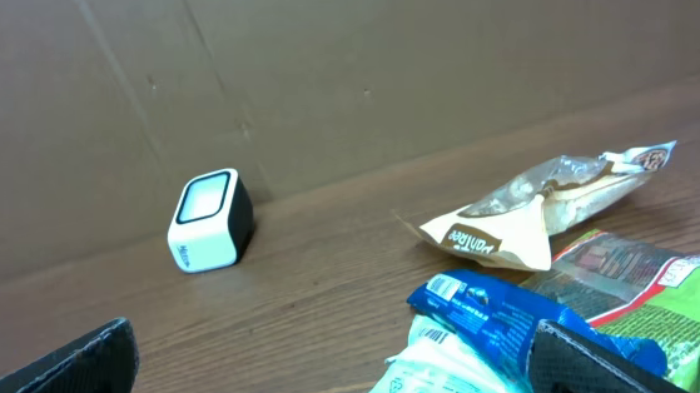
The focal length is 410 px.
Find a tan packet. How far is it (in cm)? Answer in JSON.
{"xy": [494, 232], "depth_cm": 33.8}
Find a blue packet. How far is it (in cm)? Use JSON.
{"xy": [491, 311], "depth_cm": 25.4}
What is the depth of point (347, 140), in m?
0.629
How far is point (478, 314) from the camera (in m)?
0.262
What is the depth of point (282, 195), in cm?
67.0
